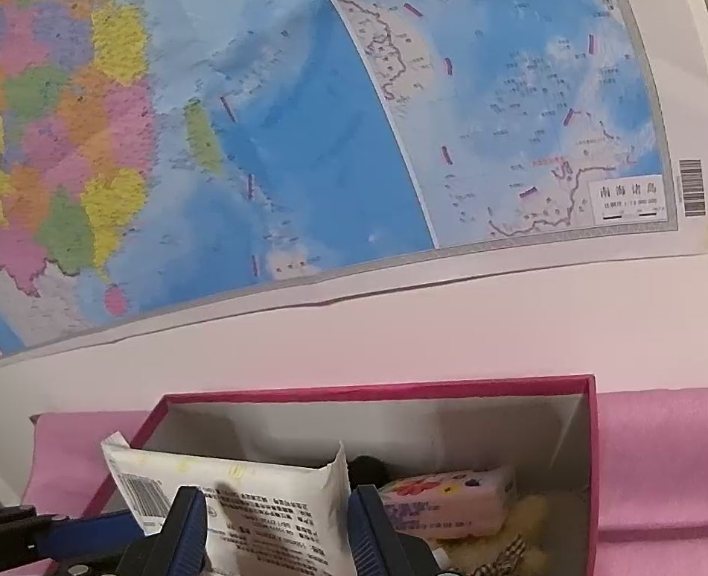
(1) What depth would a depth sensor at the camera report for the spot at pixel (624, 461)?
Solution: 195 millimeters
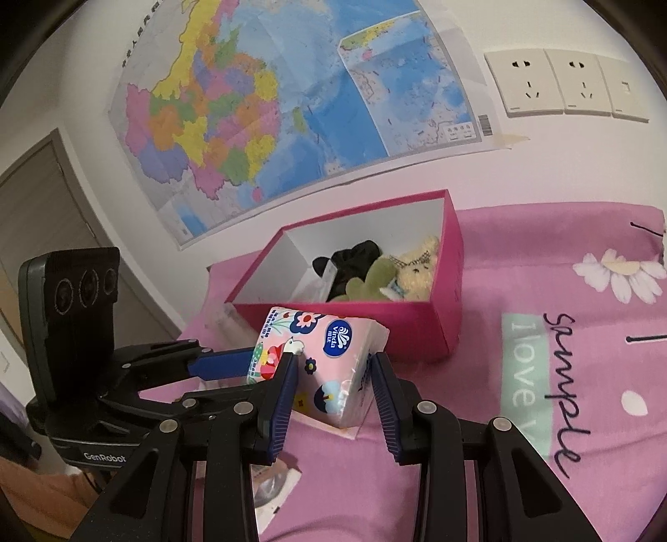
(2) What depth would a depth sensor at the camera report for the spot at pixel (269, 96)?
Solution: 278 millimeters
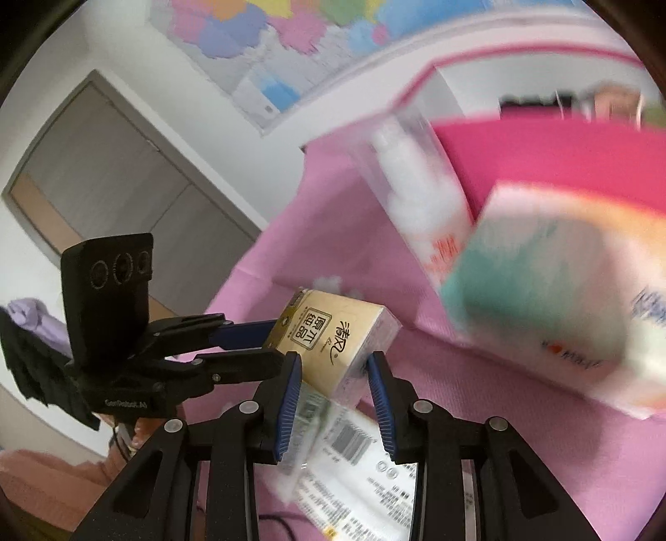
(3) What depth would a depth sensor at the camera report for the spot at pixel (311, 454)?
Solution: 128 millimeters
